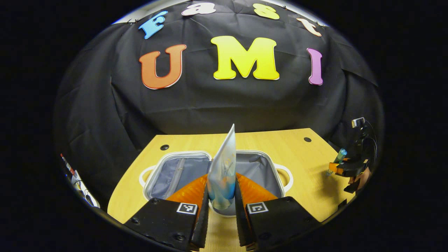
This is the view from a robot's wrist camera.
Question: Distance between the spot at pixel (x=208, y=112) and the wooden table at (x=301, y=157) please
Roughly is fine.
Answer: 53 centimeters.

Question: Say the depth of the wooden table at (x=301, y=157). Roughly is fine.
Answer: 41 centimeters.

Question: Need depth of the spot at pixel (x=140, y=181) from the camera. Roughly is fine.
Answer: 28 centimeters.

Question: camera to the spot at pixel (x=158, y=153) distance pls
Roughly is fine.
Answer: 47 centimeters.

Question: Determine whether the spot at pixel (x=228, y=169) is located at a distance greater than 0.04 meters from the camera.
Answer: Yes.

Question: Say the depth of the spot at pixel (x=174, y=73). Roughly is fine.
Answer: 46 centimeters.

